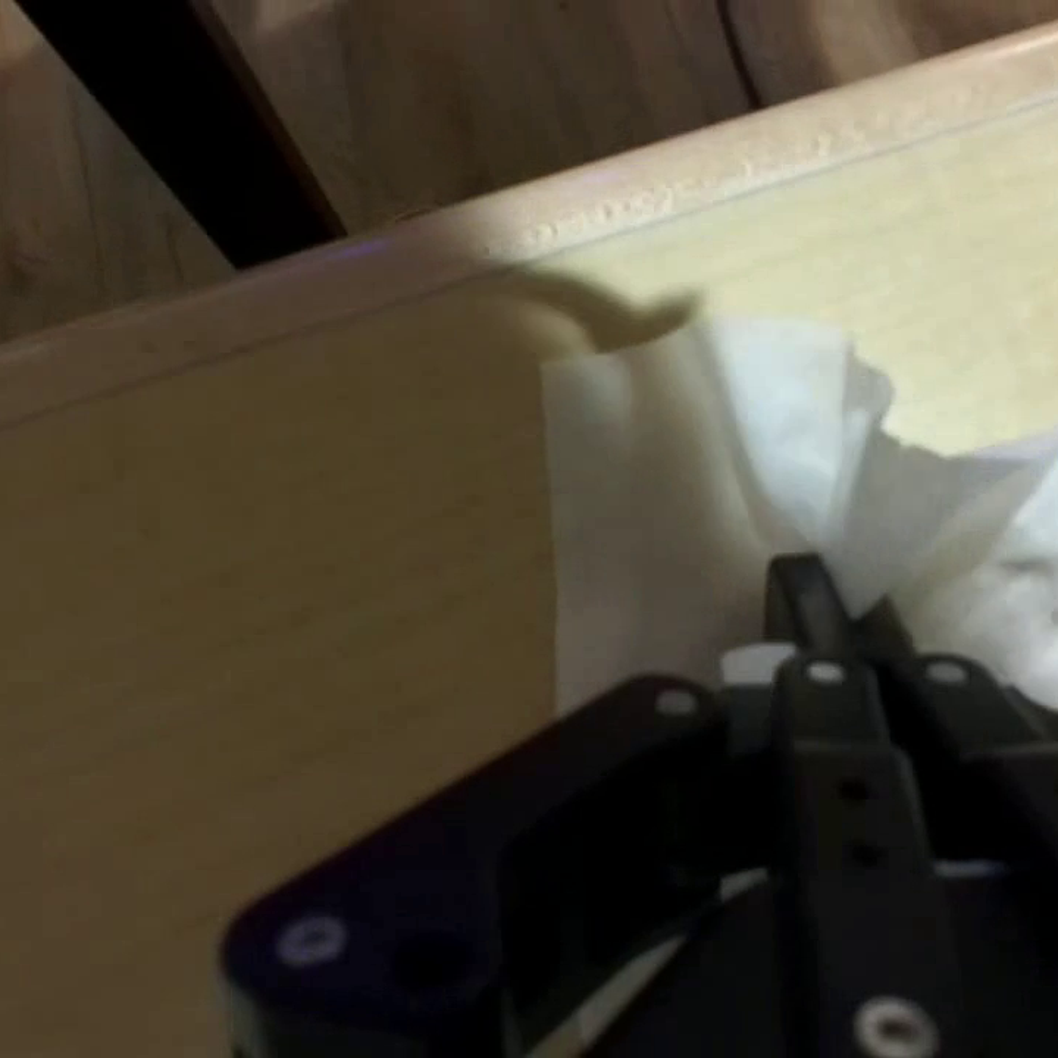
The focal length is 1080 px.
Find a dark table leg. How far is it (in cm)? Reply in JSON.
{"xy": [150, 53], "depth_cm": 60.8}
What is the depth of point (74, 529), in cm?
19.3
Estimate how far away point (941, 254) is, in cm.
19.8
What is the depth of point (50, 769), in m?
0.180
